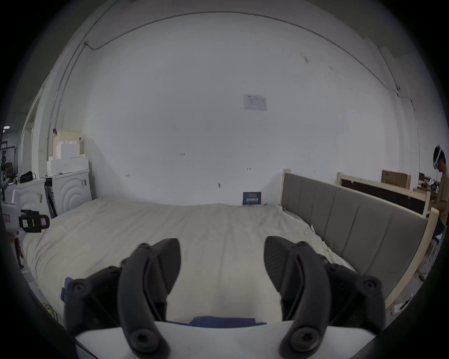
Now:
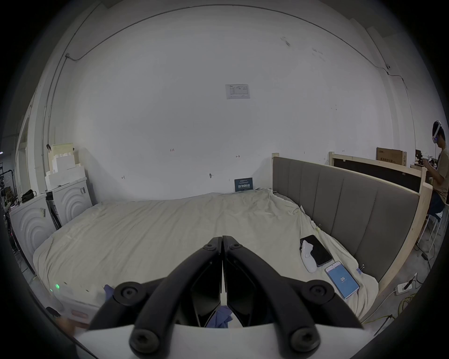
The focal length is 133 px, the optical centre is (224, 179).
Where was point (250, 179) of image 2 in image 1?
[259, 193]
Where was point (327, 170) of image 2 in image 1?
[344, 192]
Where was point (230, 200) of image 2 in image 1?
[238, 213]
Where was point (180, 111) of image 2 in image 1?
[196, 115]
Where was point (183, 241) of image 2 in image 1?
[190, 253]
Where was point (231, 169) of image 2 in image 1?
[241, 181]
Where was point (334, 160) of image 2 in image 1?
[342, 180]
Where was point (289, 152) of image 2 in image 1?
[300, 170]
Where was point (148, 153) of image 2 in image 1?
[157, 155]
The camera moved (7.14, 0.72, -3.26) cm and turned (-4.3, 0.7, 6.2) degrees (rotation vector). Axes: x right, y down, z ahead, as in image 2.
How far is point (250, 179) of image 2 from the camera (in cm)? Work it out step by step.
Same point in image 1: (259, 193)
Lens distortion: small
Without the rotation = (259, 193) rotated by (4.3, -0.7, -6.2) degrees = (258, 179)
Disparity in x = 258 − 250 = 8 px, too small to triangulate
Estimated depth ≈ 129.0 cm
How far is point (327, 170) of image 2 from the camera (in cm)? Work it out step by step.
Same point in image 1: (344, 192)
Lens distortion: too large to triangulate
Estimated depth ≈ 48.2 cm
